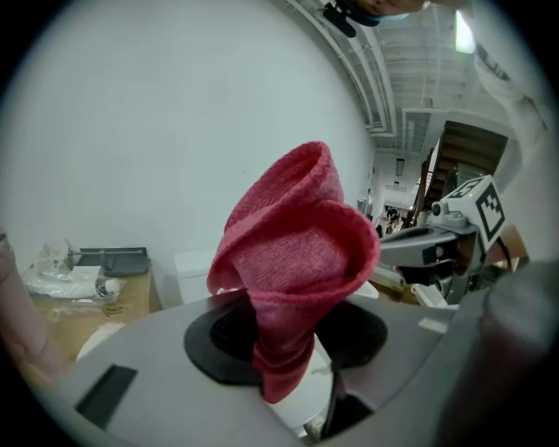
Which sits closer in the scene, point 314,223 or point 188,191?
point 314,223

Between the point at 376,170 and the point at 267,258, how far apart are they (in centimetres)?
445.3

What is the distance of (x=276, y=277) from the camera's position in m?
0.07

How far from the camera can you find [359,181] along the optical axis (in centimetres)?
203.0

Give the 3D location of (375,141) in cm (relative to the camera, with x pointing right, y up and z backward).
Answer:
(237.2, 203.0, -254.3)

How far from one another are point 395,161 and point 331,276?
187.28 inches

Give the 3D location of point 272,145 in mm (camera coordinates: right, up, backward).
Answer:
(-44, 452, -696)

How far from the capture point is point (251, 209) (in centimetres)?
8.1

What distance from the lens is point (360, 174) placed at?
1999 millimetres

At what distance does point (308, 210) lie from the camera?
0.07 m

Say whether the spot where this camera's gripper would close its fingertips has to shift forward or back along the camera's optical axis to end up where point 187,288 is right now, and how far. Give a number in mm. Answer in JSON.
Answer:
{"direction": "forward", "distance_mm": 218}

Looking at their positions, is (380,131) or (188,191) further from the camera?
(380,131)

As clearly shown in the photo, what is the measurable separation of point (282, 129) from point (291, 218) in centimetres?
86.3

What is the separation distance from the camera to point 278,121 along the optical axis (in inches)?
26.61

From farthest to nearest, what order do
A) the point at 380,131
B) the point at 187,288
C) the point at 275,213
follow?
the point at 380,131, the point at 187,288, the point at 275,213

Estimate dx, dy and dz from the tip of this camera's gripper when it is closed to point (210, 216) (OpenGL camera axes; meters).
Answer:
(-0.326, 0.082, -0.450)

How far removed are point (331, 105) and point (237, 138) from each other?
3.811 feet

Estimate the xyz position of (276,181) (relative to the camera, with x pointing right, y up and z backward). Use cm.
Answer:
(-0.2, 2.6, -7.9)

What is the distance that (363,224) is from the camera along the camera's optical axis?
63 mm

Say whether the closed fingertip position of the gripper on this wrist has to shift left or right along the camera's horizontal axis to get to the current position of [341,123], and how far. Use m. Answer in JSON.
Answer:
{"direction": "right", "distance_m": 0.686}

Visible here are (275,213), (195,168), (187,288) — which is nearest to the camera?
(275,213)

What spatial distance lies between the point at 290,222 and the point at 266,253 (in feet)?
0.07

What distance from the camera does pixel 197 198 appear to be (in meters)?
0.51

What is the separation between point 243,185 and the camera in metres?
0.64

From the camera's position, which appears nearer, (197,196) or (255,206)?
(255,206)

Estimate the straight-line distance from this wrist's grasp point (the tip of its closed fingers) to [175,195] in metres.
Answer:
0.56

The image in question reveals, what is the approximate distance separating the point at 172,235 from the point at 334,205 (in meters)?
0.62
